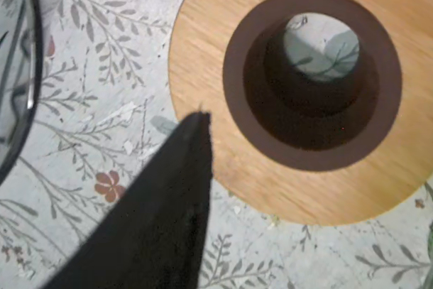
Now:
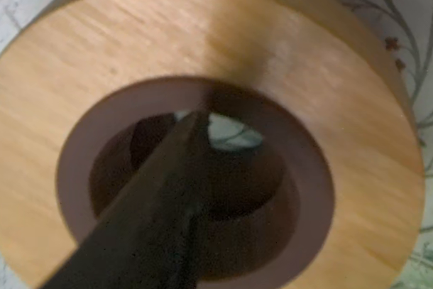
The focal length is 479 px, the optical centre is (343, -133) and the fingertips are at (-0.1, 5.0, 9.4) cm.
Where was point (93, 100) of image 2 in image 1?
[246, 11]
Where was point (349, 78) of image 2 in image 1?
out of view
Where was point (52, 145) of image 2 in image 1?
[220, 45]
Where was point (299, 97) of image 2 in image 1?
out of view
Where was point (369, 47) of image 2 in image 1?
out of view
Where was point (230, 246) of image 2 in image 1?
[333, 129]
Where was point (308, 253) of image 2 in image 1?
[387, 122]
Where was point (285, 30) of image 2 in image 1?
out of view
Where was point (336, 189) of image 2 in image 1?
[402, 67]
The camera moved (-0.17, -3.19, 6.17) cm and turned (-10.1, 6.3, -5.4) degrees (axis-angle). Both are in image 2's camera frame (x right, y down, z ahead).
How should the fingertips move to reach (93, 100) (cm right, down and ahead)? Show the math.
In image 1: (246, 11)
Lens distortion: small
Without the rotation = (246, 11) rotated by (10.1, -6.3, 5.4) degrees = (185, -86)
Parallax in y = -86 − 100 = -186 px
Pixels from centre = -86 − (-133) = 47 px
Depth = (focal length × move down − pixels from centre × move ahead) ÷ parallax = (479 × (-3.19) − 47 × 6.17) ÷ (-186) = (-1528.01 − 289.99) ÷ (-186) = -1818 ÷ (-186) = 9.8 cm
Right of the camera ≈ -5.1 cm
Down from the camera ≈ 4.5 cm
Offset = (right, down, depth) − fingertips = (-5.1, 4.5, 9.8) − (-0.1, 5.0, 9.4) = (-5.0, -0.5, 0.4) cm
Would closing now pinch that exact spot? maybe
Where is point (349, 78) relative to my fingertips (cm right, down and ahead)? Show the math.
In image 1: out of view, so can't triangulate
Estimated depth ≈ 9.7 cm
Right of the camera ≈ 0.1 cm
Down from the camera ≈ 4.0 cm
Offset = (right, down, depth) − fingertips = (0.1, 4.0, 9.7) − (-0.1, 5.0, 9.4) = (0.2, -1.0, 0.3) cm
Would closing now pinch that exact spot? maybe
